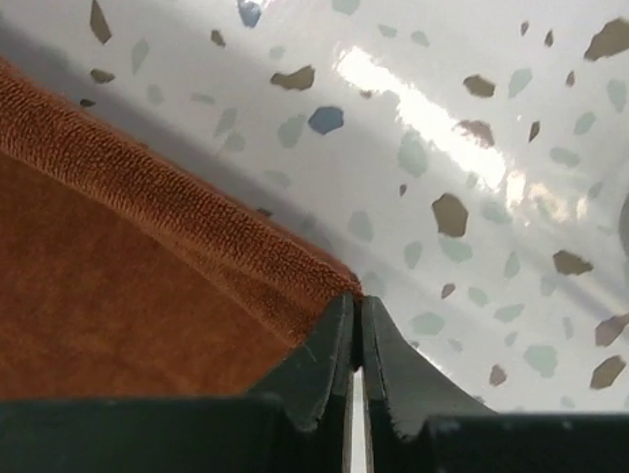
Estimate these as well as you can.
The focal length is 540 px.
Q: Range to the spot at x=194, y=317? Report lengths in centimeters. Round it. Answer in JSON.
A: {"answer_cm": 26}
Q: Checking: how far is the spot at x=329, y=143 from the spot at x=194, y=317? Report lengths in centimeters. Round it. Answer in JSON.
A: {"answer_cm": 10}
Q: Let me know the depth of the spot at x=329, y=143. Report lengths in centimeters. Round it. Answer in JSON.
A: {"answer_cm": 24}
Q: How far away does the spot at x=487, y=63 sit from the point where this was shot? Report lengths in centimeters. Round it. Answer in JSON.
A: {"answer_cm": 23}
